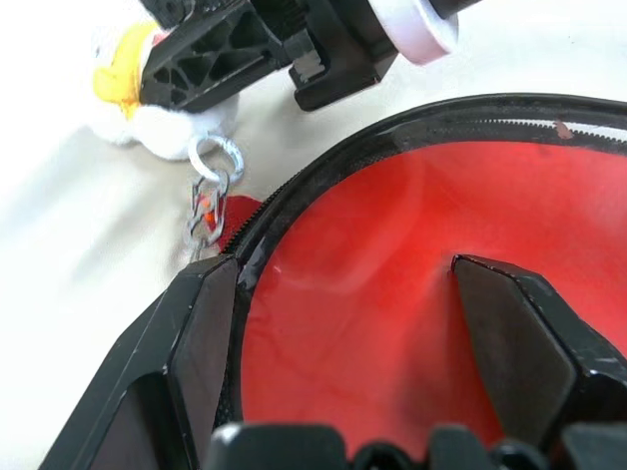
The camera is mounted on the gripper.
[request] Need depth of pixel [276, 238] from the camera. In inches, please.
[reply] 4.6 inches
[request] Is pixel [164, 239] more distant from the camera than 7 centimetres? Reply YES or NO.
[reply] YES
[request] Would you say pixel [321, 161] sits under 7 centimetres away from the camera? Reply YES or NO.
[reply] NO
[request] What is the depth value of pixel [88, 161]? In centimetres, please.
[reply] 17.2 centimetres
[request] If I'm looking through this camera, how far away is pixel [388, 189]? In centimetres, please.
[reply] 12.2 centimetres
